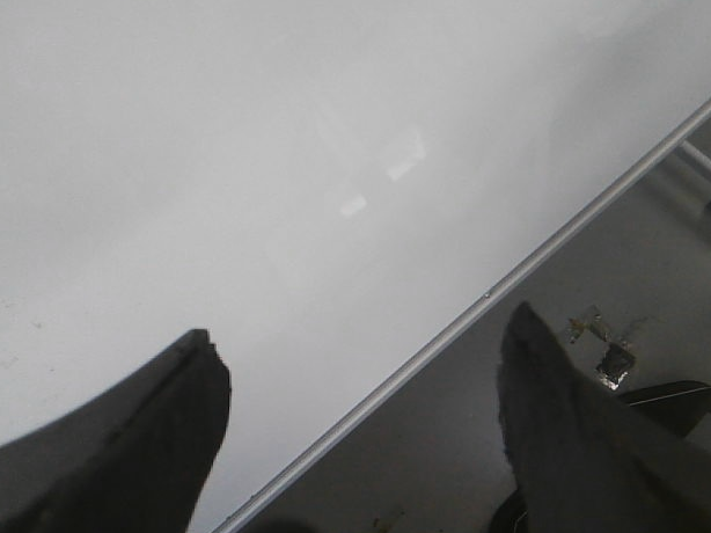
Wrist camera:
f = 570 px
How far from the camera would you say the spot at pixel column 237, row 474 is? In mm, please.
414 mm.

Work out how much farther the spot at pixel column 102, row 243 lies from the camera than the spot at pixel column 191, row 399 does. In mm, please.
196 mm.

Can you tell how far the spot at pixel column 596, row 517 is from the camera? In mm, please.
76 mm.

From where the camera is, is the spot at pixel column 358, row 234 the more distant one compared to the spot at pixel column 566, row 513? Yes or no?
Yes.

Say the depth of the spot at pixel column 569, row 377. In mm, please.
94 mm.

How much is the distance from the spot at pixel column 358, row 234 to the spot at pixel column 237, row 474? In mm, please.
193 mm.

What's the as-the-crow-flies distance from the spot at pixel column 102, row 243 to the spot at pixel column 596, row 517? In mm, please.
275 mm.

